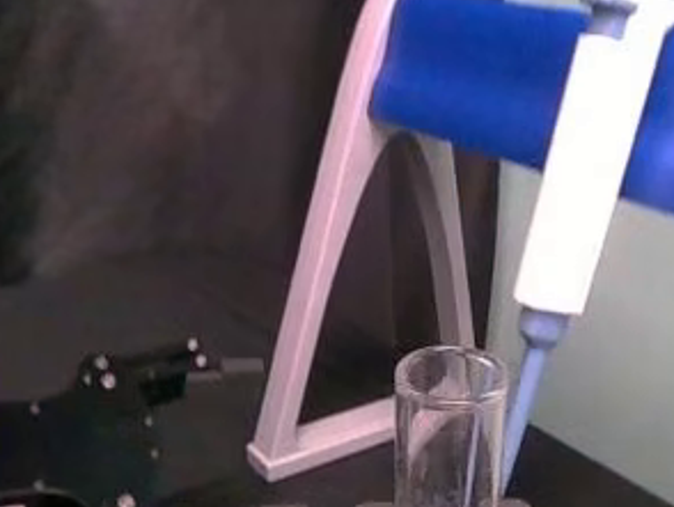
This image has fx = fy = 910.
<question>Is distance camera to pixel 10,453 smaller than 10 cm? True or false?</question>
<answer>false</answer>
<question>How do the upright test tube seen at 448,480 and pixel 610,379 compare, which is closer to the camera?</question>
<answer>the upright test tube seen at 448,480</answer>
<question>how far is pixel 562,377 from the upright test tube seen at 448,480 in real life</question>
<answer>83.7 cm</answer>
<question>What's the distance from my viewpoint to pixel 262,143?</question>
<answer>82.2 cm</answer>
